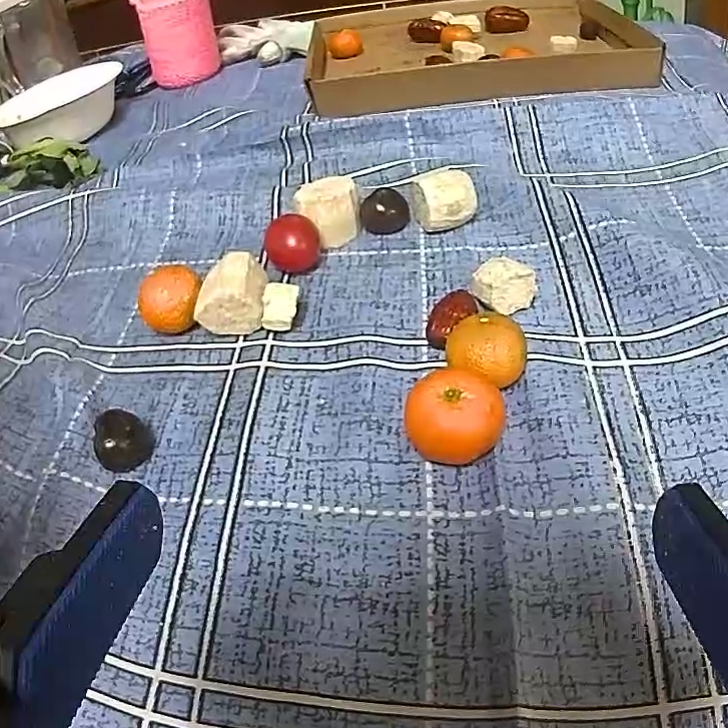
Which direction, right or left, would a robot push the tomato at <293, 246> to get it to the white bowl at <70, 106>?
left
width of the orange at <455, 414> less than 1.8 cm?
nope
Getting the orange at <455, 414> to the tomato at <293, 246> means moving it which way on screen, right or left?
left
For the blue cloth at <388, 698> to end up at the white bowl at <70, 106>, does it shift right or left?
left
If the tomato at <293, 246> is the reference, is the white bowl at <70, 106> farther from the camera or closer?
farther
Seen from the camera, does the orange at <455, 414> appear closer or farther than the tomato at <293, 246>?
closer
Compared with the tomato at <293, 246>, is the blue cloth at <388, 698> farther from the camera or closer to it?
closer
With respect to the orange at <455, 414>, does the blue cloth at <388, 698> appear down or up in the frame?
down
